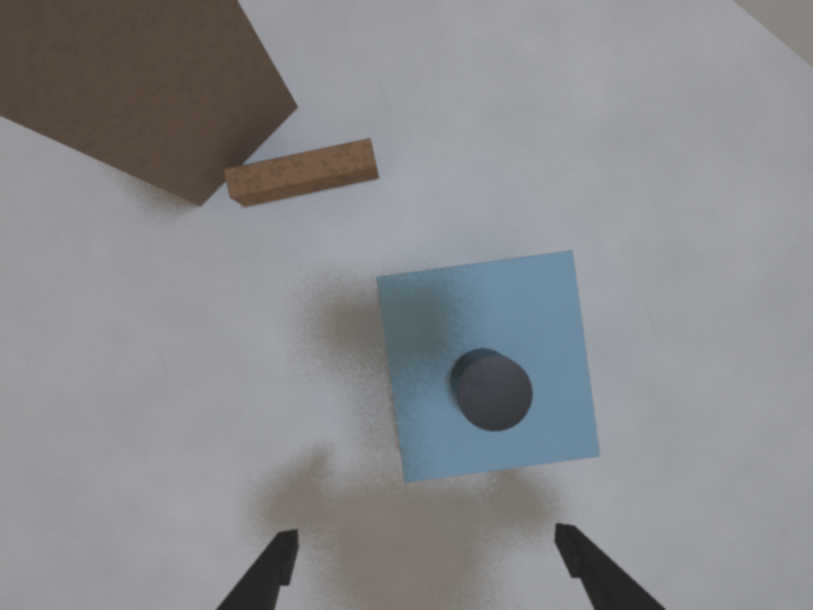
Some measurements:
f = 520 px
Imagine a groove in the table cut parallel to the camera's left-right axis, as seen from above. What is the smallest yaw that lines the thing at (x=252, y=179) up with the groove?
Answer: 12°
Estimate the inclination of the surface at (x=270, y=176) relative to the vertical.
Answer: 90°
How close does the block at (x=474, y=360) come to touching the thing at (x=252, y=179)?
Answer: 4.9 cm
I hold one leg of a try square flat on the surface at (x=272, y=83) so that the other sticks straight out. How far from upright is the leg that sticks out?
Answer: 90°
